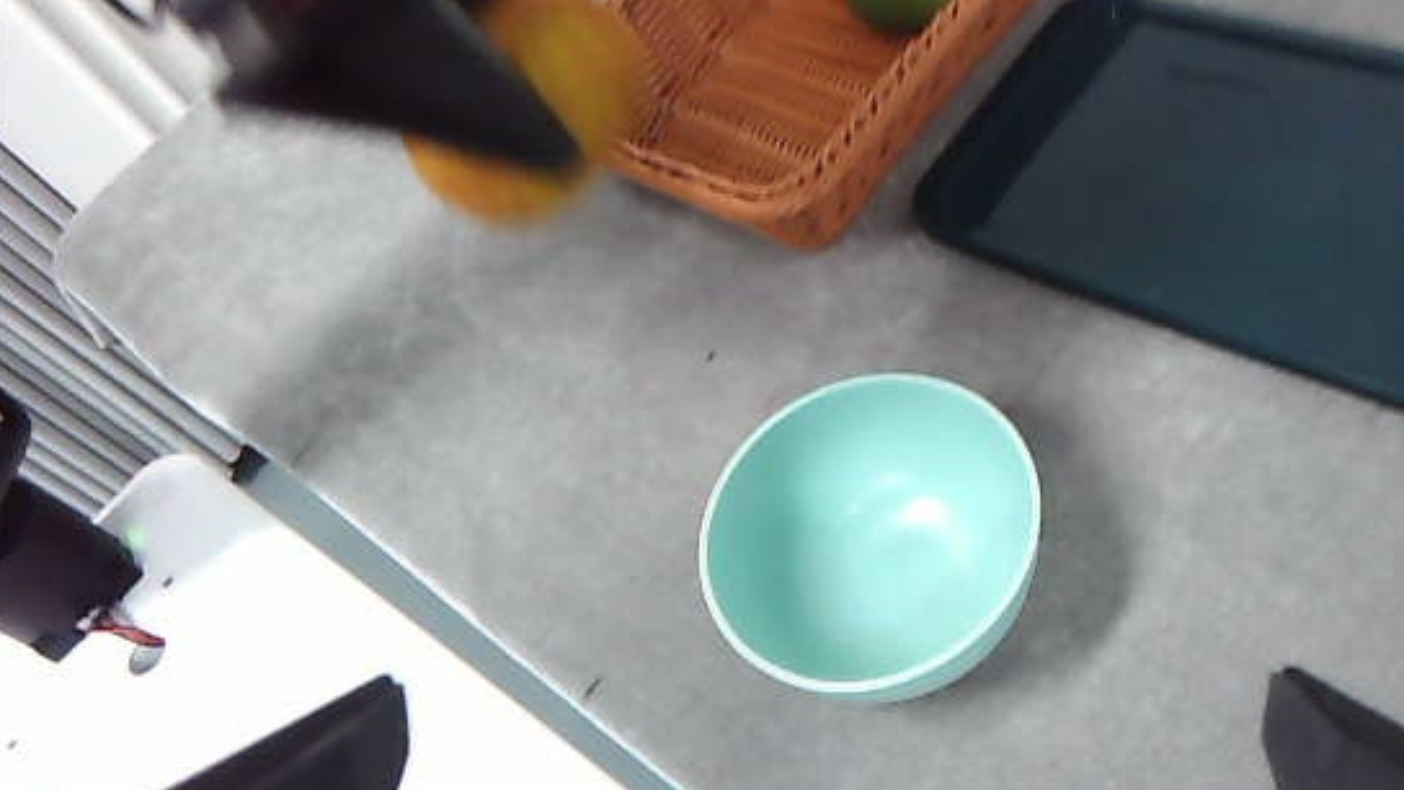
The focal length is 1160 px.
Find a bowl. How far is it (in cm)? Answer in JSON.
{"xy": [871, 527], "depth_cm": 44.6}
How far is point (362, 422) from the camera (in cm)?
56.9
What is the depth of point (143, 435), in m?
1.521
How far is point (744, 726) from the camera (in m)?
0.425
